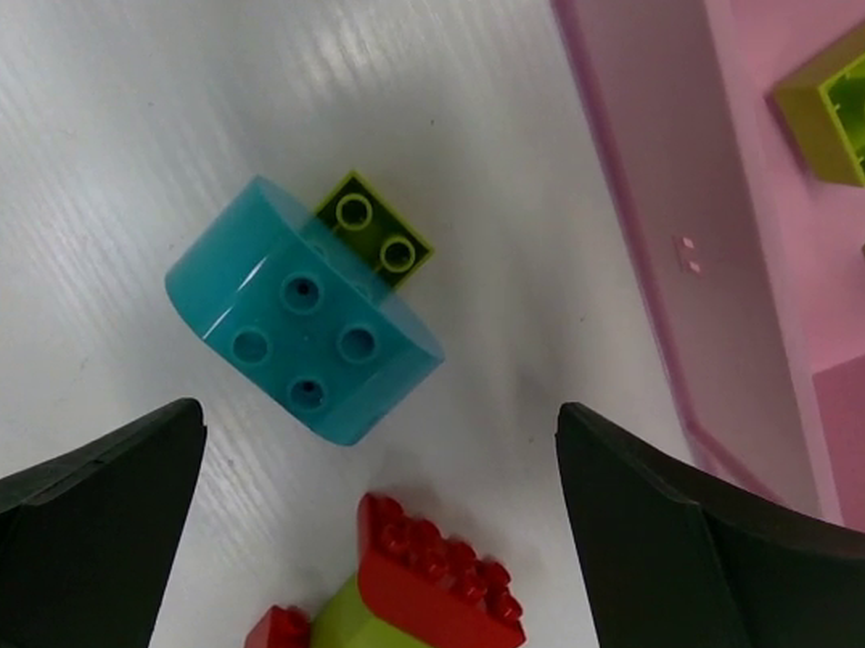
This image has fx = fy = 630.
Input: Before the grasp: does the red lego at [425, 582] fit within a 0.8 inches grip aperture? Write 1 for yes and 0 for no.
Output: 0
Input: Tell me the distance from the viewpoint to the red lego at [425, 582]. Report lengths in inches. Round it.
Output: 8
Input: How far is the red lego at [425, 582] away from the end pink bin at [778, 325]? Report lengths in inches. Round it.
Output: 5
Input: What is the distance between the camera and the end pink bin? Report lengths in inches. Round it.
Output: 5
